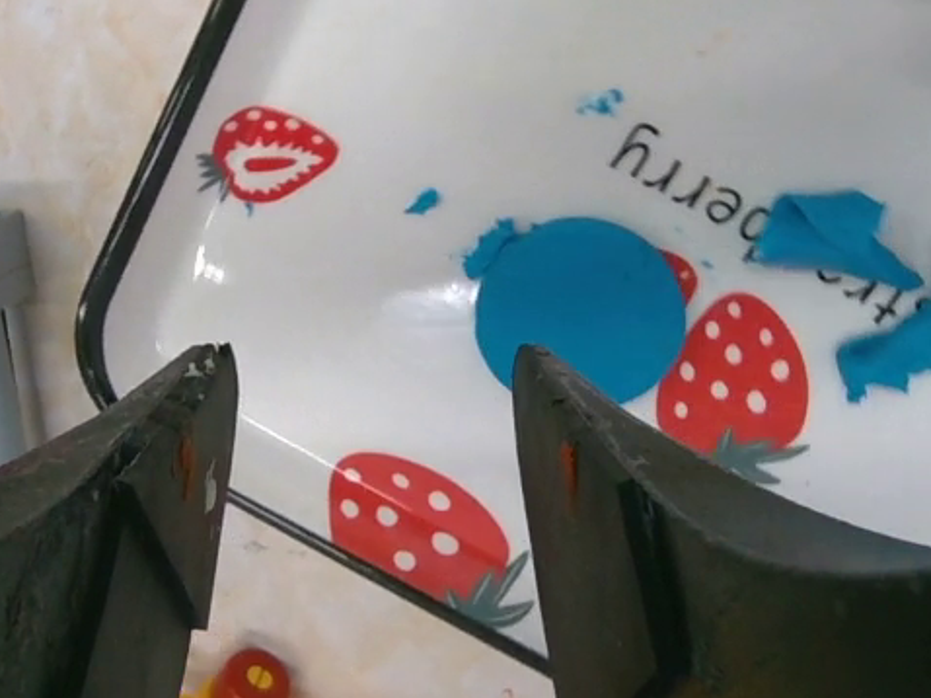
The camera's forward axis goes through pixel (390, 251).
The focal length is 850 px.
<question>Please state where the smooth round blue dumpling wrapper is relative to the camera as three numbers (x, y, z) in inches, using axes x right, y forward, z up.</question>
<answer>2.3, 10.2, -0.6</answer>
